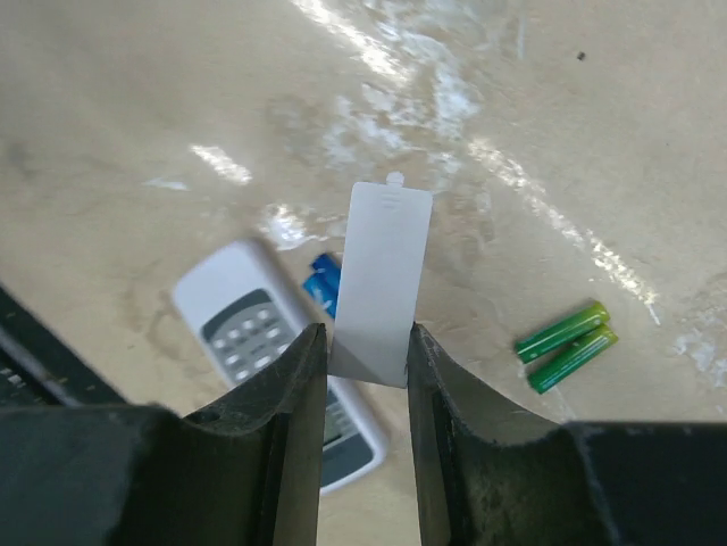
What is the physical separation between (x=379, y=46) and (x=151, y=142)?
12.7cm

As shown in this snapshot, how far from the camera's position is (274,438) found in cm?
6.2

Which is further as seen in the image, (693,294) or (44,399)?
(44,399)

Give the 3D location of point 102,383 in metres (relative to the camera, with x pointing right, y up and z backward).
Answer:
(-0.159, -0.061, -0.261)

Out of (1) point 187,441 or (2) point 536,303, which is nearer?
(1) point 187,441

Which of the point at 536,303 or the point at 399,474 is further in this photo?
the point at 399,474

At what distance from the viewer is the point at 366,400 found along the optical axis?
0.757ft

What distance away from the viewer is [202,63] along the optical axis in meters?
0.22

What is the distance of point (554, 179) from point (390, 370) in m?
0.12

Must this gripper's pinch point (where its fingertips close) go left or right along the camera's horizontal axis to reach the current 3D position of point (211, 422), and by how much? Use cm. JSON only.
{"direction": "left", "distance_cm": 2.4}

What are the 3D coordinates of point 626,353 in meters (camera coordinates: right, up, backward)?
(0.117, -0.034, -0.204)

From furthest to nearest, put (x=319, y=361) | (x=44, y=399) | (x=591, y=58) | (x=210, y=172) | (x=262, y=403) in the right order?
(x=44, y=399) > (x=210, y=172) > (x=591, y=58) > (x=319, y=361) > (x=262, y=403)

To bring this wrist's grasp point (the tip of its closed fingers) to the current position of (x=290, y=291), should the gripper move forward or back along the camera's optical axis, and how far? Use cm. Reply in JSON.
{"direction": "forward", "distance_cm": 7.3}

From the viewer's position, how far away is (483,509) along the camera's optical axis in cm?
5.6

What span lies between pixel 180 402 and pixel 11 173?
0.526 ft

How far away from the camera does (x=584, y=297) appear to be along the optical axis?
0.668ft

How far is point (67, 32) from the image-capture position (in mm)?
229

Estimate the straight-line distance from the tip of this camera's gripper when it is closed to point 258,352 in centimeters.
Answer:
9.0

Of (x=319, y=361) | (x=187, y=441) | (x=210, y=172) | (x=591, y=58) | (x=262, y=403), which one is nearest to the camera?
(x=187, y=441)

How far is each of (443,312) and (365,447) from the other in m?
0.08

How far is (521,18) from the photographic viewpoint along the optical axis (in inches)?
7.47

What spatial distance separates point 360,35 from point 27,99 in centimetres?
18.6

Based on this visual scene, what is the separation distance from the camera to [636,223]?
195 mm

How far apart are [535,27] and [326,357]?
0.17m

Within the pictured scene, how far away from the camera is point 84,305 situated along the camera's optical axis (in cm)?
25.5

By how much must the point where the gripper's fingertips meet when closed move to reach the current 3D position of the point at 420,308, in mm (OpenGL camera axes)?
(25, 4, -69)

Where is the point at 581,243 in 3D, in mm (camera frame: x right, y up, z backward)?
(94, 16, -200)
